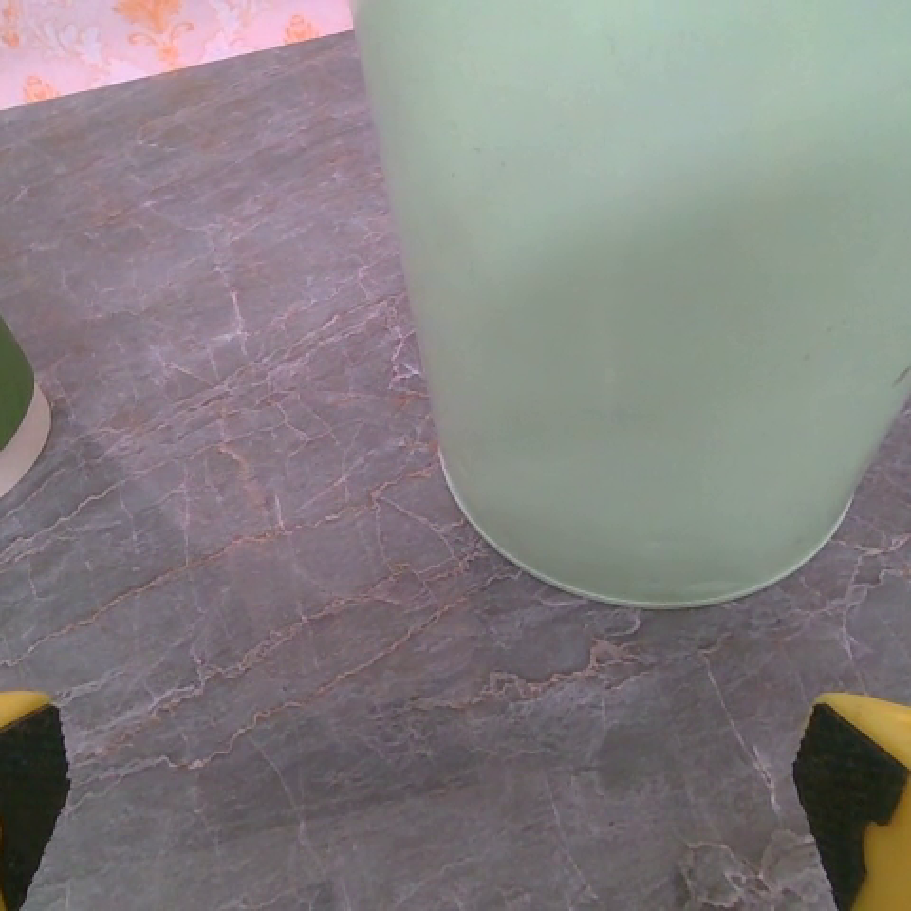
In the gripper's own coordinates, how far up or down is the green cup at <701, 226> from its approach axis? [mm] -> 58 up
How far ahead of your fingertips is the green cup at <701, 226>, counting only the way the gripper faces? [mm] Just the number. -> 23
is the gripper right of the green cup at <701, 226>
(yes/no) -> No
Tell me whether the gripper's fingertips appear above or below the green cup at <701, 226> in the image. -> Below
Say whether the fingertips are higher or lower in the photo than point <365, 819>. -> Higher
